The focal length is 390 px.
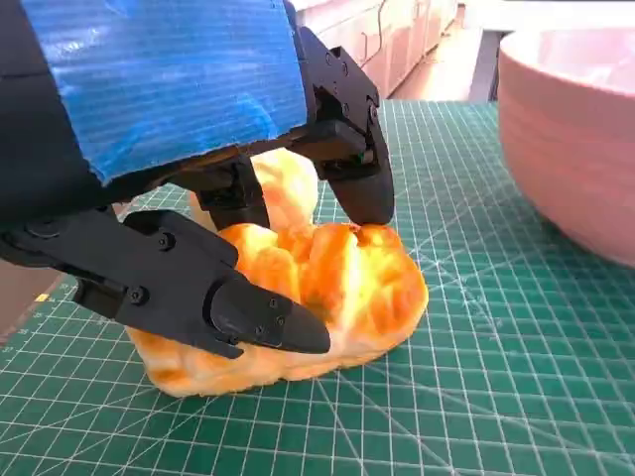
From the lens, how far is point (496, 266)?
0.199m

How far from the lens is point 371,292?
13.5 centimetres

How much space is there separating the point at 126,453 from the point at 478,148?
0.311 m

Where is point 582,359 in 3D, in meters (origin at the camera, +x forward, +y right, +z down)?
(0.154, 0.106, 0.047)

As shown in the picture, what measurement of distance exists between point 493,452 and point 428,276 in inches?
3.36

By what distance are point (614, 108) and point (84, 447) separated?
21.4 centimetres

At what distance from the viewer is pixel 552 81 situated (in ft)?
0.498

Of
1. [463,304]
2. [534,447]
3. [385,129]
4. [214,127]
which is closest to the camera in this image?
[214,127]

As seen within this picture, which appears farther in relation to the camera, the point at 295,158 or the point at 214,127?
the point at 295,158

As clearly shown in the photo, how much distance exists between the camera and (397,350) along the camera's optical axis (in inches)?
6.22

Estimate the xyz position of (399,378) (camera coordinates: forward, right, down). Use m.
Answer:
(0.147, 0.031, 0.052)

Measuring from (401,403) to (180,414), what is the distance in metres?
0.079

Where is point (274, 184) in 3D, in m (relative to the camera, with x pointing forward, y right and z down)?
(0.190, -0.020, -0.027)

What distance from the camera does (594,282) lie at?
0.189 metres

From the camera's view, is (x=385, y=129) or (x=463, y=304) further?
(x=385, y=129)

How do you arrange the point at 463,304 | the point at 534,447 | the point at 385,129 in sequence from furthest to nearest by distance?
the point at 385,129 > the point at 463,304 > the point at 534,447

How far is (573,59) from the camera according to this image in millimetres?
241

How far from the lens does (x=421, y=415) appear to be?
135 millimetres

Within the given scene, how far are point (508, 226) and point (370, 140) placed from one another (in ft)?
0.476

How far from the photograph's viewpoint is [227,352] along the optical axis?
3.64 inches

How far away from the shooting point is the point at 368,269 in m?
0.138

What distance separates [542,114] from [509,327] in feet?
0.302
